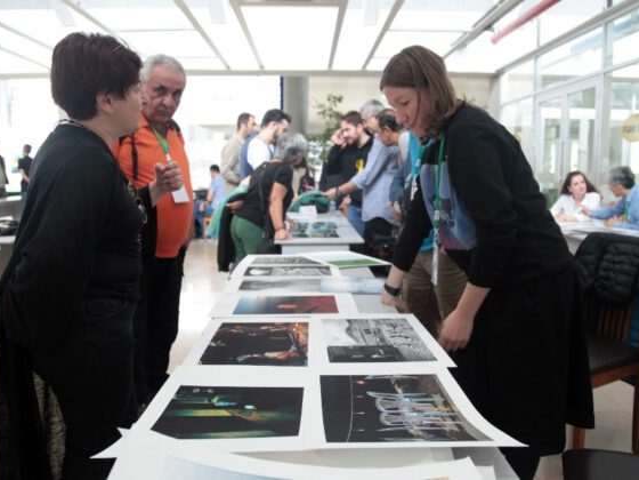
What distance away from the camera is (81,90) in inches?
41.6

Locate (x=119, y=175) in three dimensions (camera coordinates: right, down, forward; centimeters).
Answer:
(-40, -13, 105)

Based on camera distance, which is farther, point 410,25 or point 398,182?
point 410,25

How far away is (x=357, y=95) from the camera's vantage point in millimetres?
10424

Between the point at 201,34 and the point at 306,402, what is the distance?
7.39m

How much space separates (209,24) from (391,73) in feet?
22.0

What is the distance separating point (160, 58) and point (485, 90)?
31.6 ft

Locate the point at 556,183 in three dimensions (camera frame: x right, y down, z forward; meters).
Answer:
(3.57, -0.85, 7.95)

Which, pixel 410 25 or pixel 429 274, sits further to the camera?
pixel 410 25

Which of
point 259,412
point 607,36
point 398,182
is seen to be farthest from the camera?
point 607,36

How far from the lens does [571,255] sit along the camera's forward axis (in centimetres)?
122

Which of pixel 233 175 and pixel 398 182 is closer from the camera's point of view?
pixel 398 182

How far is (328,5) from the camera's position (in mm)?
5668

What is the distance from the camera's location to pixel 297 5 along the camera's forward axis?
5574 millimetres

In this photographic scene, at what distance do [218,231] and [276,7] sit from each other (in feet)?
13.0

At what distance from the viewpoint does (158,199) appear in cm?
162

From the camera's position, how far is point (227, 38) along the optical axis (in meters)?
7.90

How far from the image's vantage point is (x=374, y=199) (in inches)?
131

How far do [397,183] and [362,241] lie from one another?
46 cm

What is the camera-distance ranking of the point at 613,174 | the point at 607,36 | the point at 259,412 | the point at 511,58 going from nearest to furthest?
the point at 259,412, the point at 613,174, the point at 607,36, the point at 511,58

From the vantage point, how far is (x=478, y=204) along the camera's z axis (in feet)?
3.42

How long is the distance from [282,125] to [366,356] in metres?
3.02

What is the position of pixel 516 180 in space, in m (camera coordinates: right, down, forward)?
(0.42, -0.13, 1.13)
